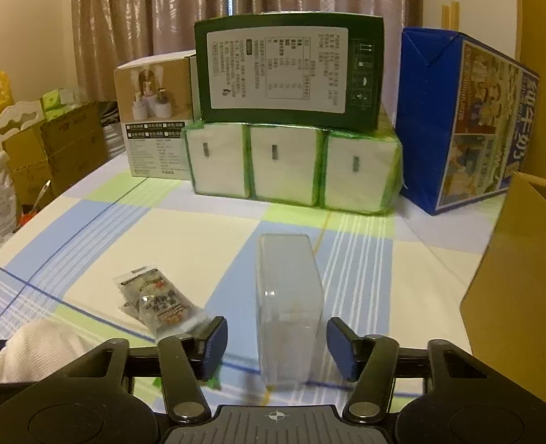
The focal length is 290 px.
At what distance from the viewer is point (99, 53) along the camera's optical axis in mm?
1343

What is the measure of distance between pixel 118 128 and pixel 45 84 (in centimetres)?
76.2

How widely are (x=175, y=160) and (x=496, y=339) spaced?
43.1 centimetres

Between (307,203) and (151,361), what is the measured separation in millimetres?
298

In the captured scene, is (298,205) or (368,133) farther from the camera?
(298,205)

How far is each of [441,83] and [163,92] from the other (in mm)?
347

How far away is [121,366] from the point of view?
67 mm

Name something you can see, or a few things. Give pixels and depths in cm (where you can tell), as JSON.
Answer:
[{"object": "cloth", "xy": [40, 347]}, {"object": "upright clear plastic box", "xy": [288, 295]}, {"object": "open cardboard box", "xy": [536, 295]}, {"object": "blue milk carton", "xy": [465, 134], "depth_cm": 29.7}]

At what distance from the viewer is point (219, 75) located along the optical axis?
30.6 cm

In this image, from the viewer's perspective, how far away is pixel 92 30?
4.155 feet

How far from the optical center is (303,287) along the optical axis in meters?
0.134

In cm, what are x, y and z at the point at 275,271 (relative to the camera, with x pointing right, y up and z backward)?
(0.1, -2.3, -14.0)

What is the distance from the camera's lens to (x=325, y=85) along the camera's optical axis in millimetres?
284

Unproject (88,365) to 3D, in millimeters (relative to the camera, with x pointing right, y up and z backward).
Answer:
(-53, -39, -66)

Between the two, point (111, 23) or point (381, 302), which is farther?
point (111, 23)

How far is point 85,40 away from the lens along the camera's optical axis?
4.215ft

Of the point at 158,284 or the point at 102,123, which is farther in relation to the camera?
the point at 102,123

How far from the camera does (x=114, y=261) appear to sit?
28.4 centimetres
